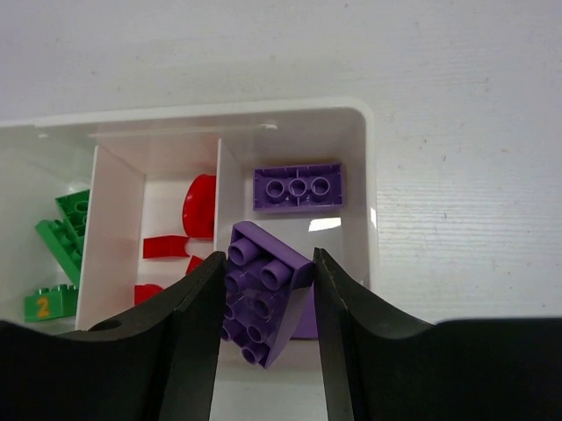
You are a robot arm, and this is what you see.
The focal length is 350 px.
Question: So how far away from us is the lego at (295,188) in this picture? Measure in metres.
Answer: I'd say 0.252m.

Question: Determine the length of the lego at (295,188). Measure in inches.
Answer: I'd say 2.5in.

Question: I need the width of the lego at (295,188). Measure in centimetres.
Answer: About 3.4cm.

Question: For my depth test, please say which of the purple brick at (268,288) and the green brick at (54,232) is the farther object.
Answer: The green brick sits farther back.

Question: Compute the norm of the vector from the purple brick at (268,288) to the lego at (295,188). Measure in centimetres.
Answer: 12.5cm

